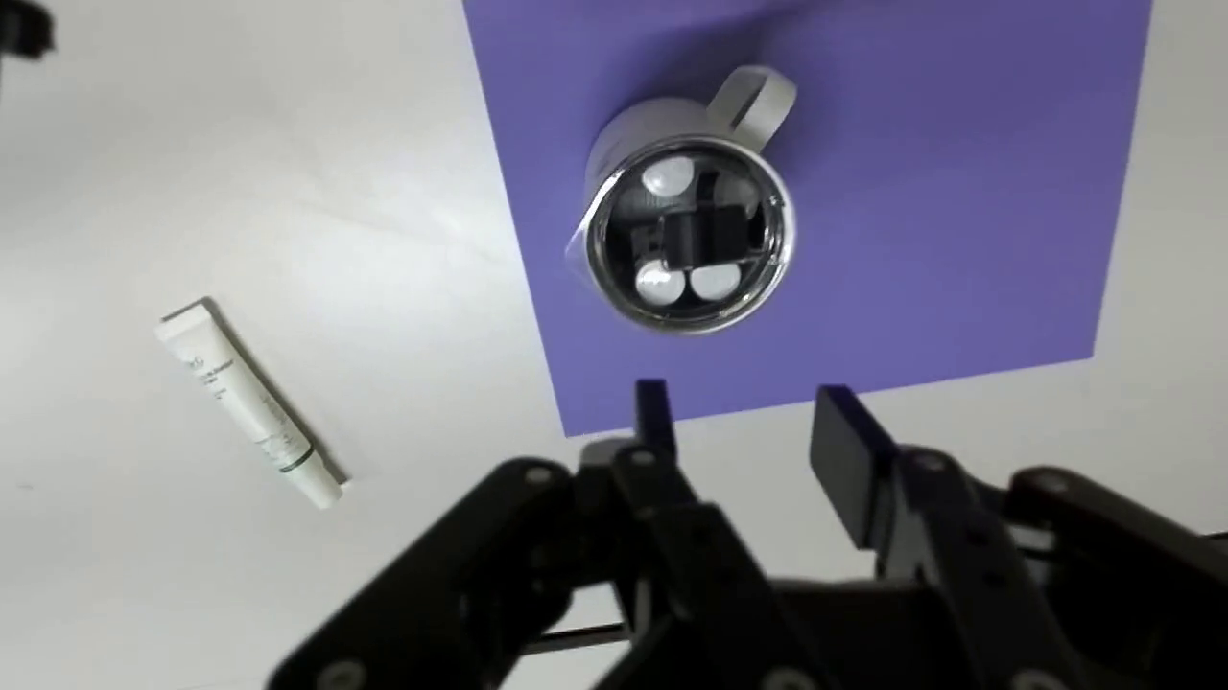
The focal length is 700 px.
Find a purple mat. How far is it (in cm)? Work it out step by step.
Position in the image: (921, 250)
Edge pixels: (513, 218), (1117, 218)
Size in the image = 1117 - 513 = 604 px
Real size ≈ 33.0 cm
Depth = focal length · real size / size in the image = 700 · 33.0 / 604 = 38.2 cm
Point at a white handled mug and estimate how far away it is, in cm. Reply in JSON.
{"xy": [684, 200], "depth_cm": 29.4}
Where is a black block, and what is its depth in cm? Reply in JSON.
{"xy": [705, 238], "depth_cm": 28.4}
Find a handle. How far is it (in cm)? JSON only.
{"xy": [767, 110], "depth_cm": 27.9}
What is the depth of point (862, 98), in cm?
35.4
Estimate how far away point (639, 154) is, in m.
0.263
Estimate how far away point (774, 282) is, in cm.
29.2
